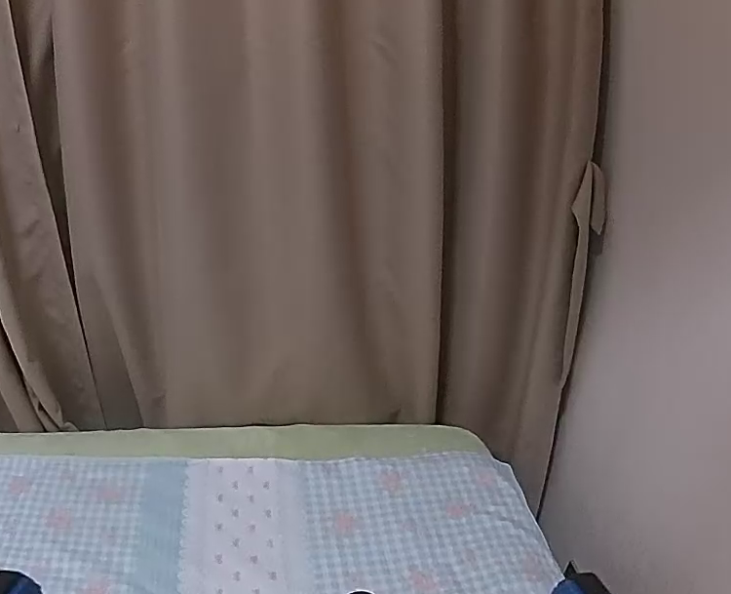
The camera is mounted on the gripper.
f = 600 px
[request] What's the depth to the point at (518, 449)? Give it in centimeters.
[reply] Somewhere near 113.0 cm.
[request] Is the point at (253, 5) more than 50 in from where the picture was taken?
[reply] No.
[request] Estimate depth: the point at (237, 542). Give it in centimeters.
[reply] Estimated at 76.4 cm.
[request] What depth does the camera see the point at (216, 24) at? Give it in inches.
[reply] It's 31.6 in away.
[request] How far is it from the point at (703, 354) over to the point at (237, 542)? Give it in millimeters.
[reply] Approximately 696 mm.
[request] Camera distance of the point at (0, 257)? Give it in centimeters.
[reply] 86.2 cm.
